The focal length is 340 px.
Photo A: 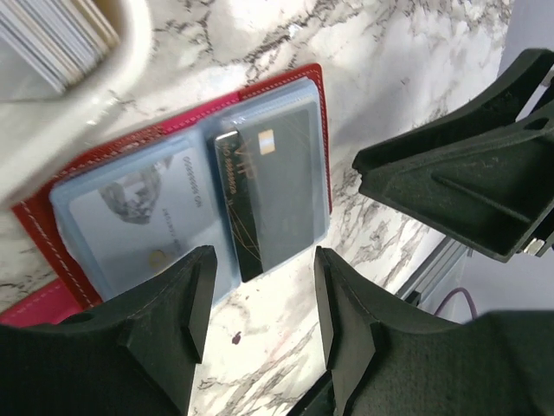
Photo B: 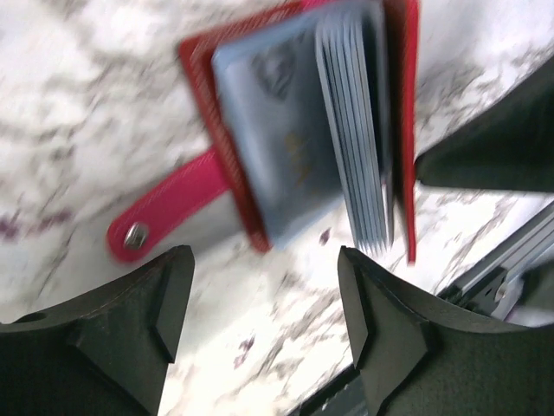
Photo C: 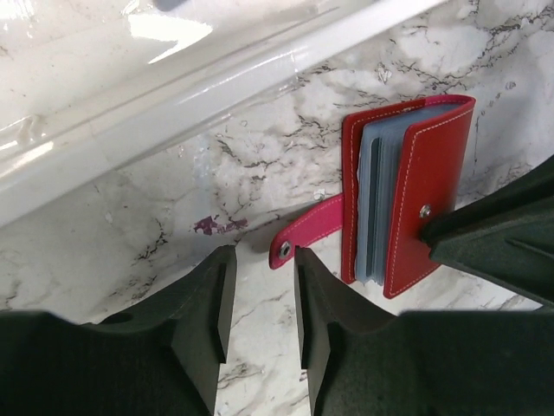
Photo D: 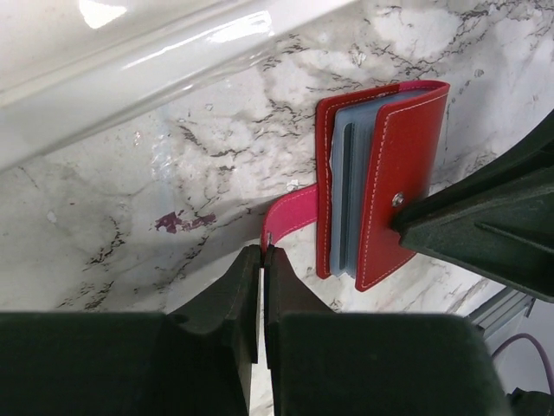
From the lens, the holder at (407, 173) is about 170 millimetres away.
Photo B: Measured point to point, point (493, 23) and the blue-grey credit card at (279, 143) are 193 millimetres apart.
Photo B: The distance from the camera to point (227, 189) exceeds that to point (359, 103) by 22 millimetres.
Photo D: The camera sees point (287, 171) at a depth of 160 millimetres.
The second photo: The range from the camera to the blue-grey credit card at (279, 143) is 152 millimetres.
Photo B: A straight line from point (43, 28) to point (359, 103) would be 107 millimetres long.
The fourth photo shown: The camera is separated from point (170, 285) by 144 millimetres.
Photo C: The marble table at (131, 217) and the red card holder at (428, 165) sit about 137 millimetres from each other.
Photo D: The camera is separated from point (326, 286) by 213 millimetres.
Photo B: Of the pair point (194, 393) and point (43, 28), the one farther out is point (194, 393).
